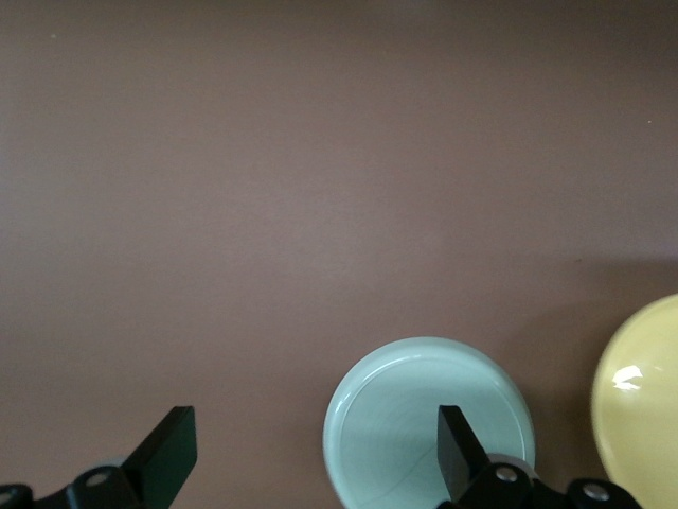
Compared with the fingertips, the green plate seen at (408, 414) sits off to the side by six centimetres right.
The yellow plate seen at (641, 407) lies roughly twenty-eight centimetres from the fingertips.
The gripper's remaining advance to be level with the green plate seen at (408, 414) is sixteen centimetres.
